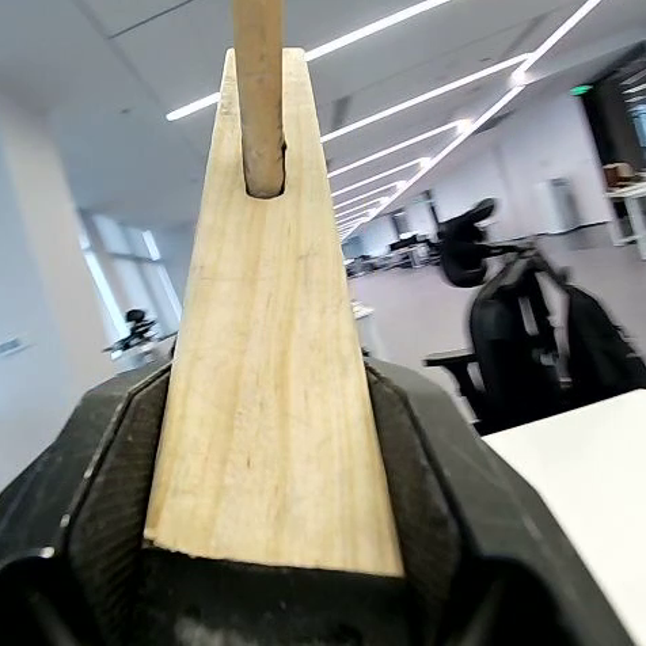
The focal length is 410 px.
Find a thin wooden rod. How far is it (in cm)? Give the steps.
Position in the image: (257, 91)
Endpoints: (239, 97), (281, 97)
Apparent span = 281 - 239 = 42 px
Physical span ≈ 1.0 cm
Depth = focal length · physical span / apparent span = 410 · 1.0 / 42 = 9.8 cm
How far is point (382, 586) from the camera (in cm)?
6.1
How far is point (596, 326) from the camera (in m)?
0.836
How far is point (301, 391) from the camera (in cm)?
8.0
